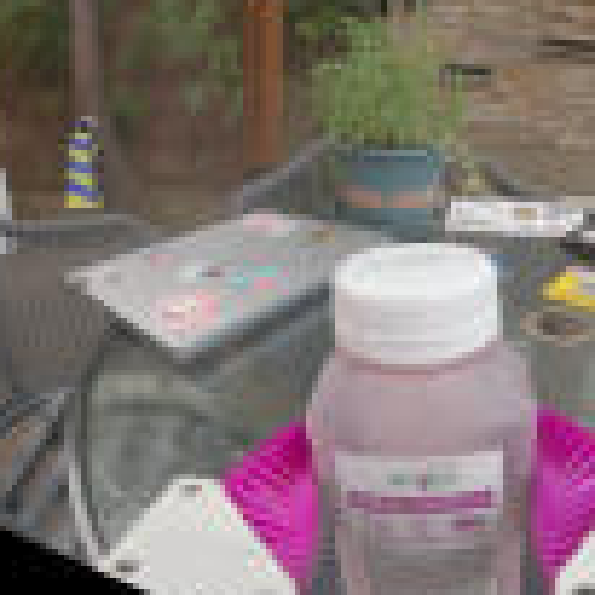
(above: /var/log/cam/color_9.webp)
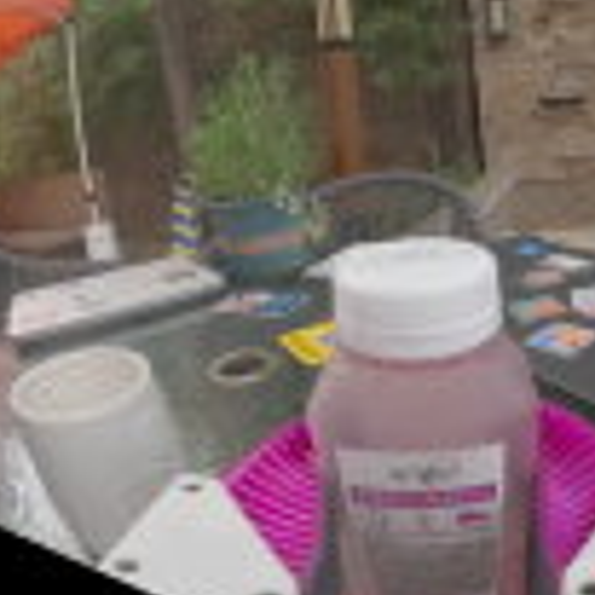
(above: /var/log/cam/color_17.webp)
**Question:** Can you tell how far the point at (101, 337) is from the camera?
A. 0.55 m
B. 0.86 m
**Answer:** A.

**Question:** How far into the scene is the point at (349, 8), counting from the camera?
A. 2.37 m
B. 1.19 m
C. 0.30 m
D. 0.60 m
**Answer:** A.

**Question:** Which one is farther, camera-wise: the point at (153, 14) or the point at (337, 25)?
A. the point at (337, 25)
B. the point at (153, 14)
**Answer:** B.

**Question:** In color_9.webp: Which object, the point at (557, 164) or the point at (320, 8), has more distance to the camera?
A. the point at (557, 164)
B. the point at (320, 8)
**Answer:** A.

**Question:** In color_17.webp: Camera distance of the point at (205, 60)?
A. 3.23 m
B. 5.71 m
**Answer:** A.

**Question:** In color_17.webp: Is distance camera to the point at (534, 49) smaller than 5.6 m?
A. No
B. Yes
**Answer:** B.

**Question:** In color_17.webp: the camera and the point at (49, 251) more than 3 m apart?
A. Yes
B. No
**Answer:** A.

